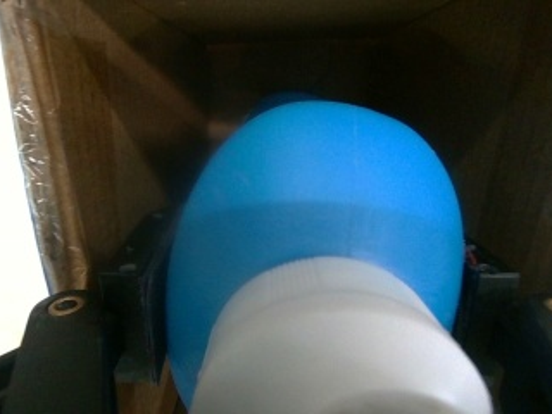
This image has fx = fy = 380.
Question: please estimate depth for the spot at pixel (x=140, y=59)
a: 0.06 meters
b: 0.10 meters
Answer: b

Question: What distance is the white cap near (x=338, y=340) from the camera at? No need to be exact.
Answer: 0.04 meters

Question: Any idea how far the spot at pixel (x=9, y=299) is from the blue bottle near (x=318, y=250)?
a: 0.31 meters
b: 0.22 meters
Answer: a

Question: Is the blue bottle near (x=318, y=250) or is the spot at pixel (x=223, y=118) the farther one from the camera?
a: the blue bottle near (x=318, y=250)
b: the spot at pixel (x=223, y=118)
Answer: b

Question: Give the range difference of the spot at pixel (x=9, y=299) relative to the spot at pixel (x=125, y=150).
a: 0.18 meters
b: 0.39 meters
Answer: a

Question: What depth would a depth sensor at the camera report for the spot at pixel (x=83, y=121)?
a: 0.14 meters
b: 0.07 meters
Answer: b

